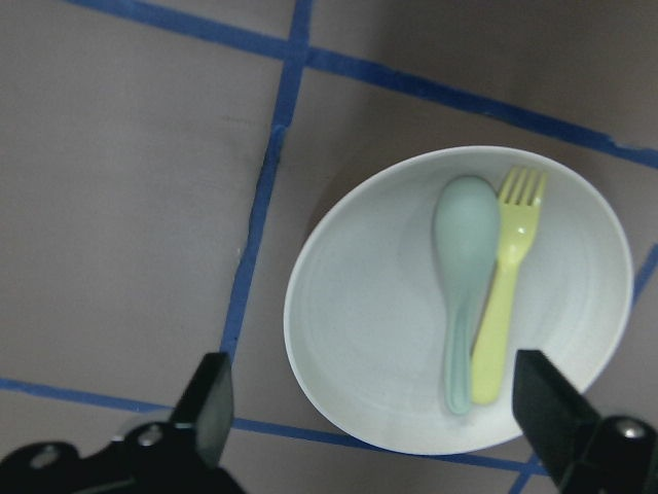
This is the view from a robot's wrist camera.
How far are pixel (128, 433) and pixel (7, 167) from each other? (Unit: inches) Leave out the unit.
8.2
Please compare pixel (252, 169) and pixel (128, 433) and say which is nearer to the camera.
pixel (128, 433)
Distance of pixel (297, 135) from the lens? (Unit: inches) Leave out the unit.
9.8
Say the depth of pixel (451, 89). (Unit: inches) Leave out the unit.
9.6
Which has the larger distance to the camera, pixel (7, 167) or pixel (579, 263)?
pixel (579, 263)
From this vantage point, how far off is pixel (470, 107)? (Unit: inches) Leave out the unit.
9.8
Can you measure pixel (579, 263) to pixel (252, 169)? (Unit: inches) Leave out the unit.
7.8
